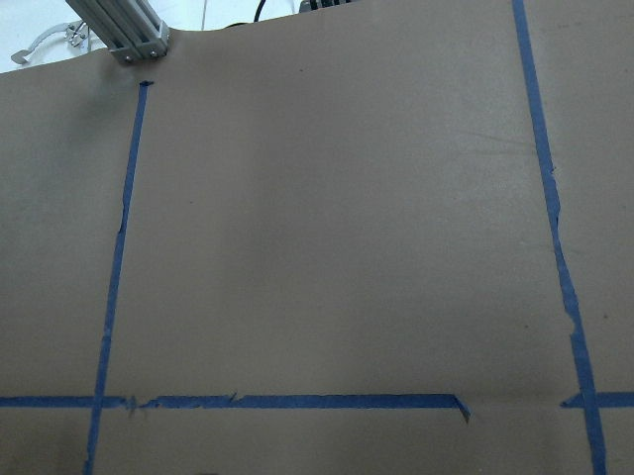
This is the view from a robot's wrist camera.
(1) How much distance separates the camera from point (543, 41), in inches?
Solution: ~16.4 inches
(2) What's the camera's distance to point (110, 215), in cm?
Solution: ~47.2 centimetres
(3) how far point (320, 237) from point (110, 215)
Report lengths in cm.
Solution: ~22.7 centimetres
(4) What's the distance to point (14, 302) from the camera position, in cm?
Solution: ~46.5 centimetres
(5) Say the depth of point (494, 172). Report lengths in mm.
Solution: ~388 millimetres
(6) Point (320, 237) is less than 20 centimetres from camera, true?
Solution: no
